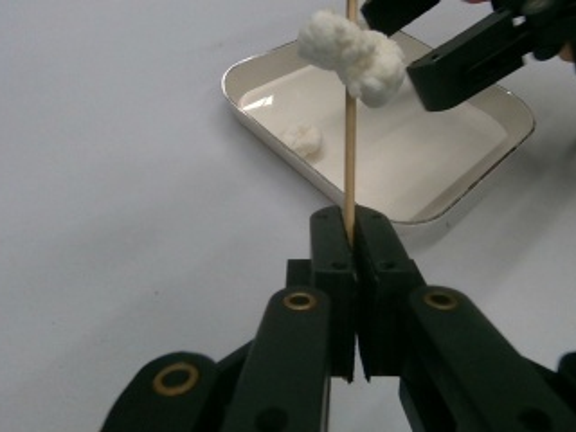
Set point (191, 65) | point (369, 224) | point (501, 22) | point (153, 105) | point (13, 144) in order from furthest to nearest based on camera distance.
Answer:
point (191, 65)
point (153, 105)
point (13, 144)
point (501, 22)
point (369, 224)

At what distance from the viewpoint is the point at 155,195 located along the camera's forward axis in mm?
195

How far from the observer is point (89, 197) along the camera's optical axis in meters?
0.192

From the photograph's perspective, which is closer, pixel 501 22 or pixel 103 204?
pixel 501 22

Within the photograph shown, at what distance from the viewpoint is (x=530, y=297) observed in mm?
174

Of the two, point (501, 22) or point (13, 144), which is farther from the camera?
point (13, 144)

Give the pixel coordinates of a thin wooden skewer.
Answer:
[351, 143]

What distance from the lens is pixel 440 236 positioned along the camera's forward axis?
0.631 ft

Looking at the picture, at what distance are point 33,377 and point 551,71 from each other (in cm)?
38.3

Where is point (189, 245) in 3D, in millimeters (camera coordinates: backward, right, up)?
(-179, -44, -13)

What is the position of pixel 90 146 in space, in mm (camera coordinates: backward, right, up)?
(-213, -105, 37)

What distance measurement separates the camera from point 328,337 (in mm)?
61

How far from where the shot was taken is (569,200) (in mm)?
214

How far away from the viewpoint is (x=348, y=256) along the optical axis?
0.267ft

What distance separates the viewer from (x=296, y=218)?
0.193 metres

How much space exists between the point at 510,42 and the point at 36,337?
0.207m

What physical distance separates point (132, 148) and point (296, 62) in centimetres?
12.2

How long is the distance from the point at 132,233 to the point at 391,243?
134 millimetres
